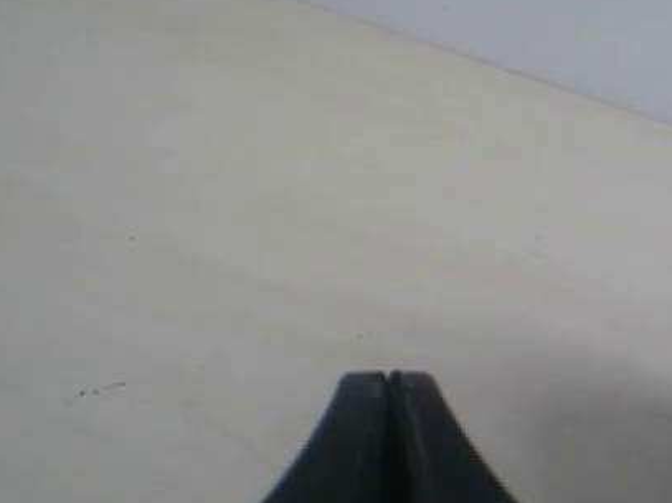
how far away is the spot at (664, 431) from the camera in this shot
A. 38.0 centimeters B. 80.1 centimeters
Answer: A
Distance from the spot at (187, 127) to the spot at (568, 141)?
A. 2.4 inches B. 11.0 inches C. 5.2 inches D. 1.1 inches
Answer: B
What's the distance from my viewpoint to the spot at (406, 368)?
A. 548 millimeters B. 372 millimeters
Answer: B
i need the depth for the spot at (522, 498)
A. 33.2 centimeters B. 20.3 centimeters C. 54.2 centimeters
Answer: A
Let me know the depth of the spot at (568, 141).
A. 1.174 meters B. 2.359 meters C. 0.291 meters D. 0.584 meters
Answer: D
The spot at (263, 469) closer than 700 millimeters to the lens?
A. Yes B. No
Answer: A
